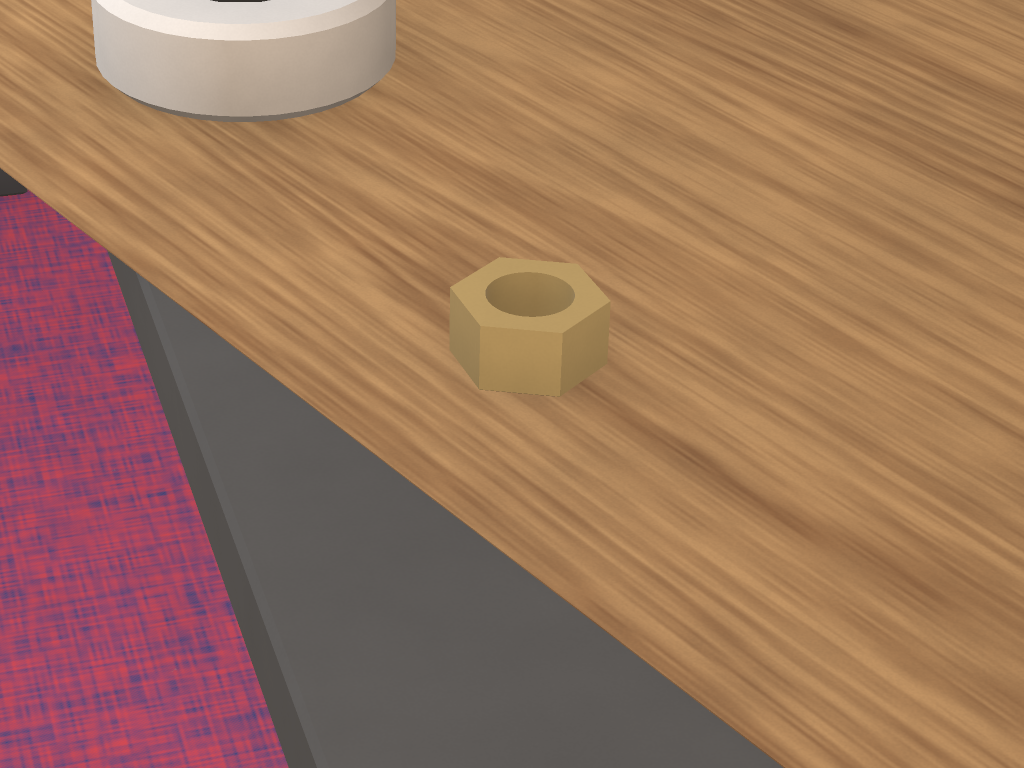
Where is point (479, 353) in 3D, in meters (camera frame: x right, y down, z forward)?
(-0.009, -0.008, 0.632)

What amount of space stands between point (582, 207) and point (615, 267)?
0.04 m

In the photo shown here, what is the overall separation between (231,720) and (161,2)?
90.8 cm

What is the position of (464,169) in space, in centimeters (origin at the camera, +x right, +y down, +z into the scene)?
(-1.5, -6.9, 75.0)

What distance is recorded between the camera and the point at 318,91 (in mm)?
774

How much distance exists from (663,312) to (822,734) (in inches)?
7.33

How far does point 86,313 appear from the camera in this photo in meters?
2.06

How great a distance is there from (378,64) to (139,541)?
1.04m

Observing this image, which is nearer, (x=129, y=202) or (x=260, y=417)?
(x=260, y=417)

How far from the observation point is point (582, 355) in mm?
638

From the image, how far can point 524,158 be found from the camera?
0.76 metres

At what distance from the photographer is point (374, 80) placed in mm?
792

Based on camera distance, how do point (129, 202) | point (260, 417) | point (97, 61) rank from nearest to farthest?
point (260, 417) → point (129, 202) → point (97, 61)

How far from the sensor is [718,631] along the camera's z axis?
1.806ft

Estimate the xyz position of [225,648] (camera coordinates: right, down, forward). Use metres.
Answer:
(-0.204, 0.188, 1.668)

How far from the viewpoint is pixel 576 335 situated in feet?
2.07

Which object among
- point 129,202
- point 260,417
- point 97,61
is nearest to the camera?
point 260,417

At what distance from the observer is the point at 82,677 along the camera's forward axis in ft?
5.37

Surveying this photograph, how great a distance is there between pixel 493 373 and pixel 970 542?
13.6cm

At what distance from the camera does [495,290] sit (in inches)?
25.61

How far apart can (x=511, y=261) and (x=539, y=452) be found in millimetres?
69
